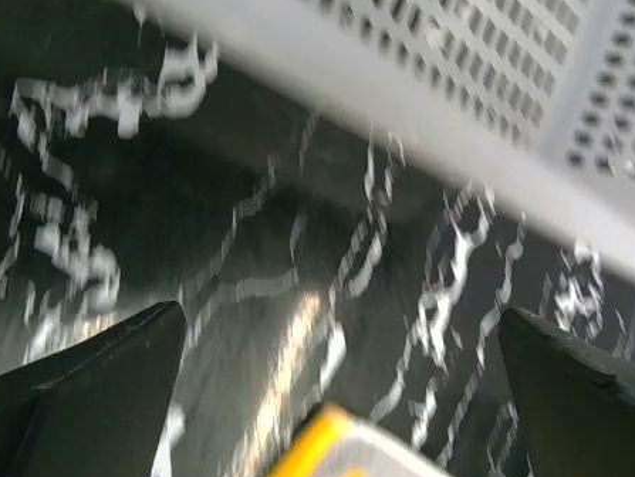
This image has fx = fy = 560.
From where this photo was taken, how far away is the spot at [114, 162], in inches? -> about 7 inches
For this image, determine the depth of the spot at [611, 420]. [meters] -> about 0.09 meters
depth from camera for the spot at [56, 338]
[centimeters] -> about 18 centimeters
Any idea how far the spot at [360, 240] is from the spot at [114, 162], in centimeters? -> about 10 centimeters
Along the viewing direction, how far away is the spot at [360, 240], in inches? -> about 9 inches
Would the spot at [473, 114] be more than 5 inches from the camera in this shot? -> yep
